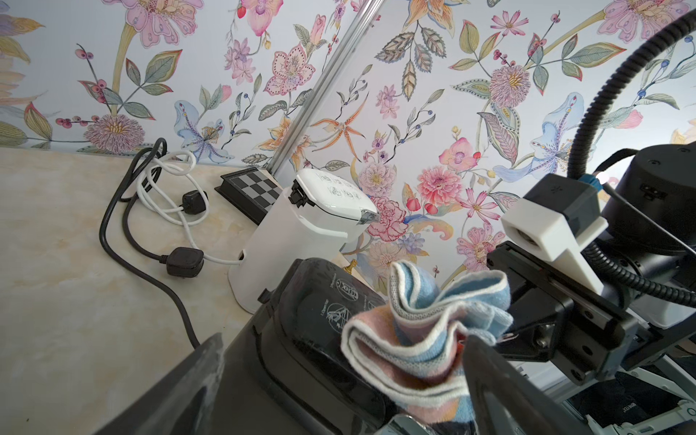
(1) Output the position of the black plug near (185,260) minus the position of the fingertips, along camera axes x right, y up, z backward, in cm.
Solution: (-23.8, -1.7, -26.8)
